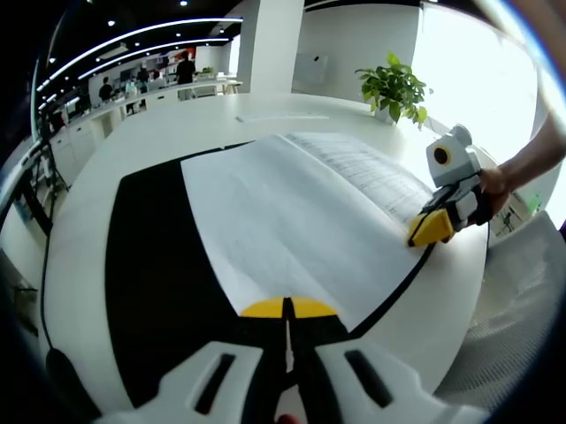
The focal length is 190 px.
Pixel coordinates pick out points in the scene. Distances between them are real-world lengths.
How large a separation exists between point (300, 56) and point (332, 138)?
352.6cm

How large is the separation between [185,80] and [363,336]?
4742mm

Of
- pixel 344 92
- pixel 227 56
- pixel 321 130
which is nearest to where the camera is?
pixel 321 130

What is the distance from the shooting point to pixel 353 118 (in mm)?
619

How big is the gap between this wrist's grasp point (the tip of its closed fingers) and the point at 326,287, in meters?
0.03

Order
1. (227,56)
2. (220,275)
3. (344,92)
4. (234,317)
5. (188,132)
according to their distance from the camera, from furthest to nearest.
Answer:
(227,56) > (344,92) > (188,132) > (220,275) > (234,317)

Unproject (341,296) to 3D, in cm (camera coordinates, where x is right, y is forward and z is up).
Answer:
(4.2, 12.4, -6.3)

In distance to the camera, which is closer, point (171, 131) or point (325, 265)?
point (325, 265)

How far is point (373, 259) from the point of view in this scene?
0.15m

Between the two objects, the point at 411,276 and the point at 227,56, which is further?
the point at 227,56

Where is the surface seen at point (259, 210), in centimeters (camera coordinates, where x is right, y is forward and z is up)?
(-2.6, 18.4, 0.1)

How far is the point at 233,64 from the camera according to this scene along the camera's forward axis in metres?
4.60

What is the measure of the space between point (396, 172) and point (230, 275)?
0.992 feet

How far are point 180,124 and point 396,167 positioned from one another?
1.731 ft

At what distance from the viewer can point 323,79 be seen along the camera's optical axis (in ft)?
8.32

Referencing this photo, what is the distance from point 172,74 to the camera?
9.581ft

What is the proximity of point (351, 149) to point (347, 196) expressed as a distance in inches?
6.30

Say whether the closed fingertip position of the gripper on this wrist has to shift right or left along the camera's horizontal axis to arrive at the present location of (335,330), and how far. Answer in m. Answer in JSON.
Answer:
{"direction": "right", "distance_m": 0.018}

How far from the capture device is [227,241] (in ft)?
0.50

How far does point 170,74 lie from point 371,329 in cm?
523.9

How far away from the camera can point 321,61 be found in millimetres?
2335

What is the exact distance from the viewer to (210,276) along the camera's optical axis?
0.422 ft

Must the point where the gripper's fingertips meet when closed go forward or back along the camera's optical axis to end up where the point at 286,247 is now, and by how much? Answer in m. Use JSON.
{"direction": "forward", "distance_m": 0.038}

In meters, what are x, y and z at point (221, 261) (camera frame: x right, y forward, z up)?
(-0.051, 0.137, -0.039)

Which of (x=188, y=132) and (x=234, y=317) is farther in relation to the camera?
(x=188, y=132)

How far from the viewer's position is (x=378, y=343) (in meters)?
0.10

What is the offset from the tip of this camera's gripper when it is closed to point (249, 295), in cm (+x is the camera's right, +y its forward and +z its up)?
(-2.9, 0.4, 0.0)
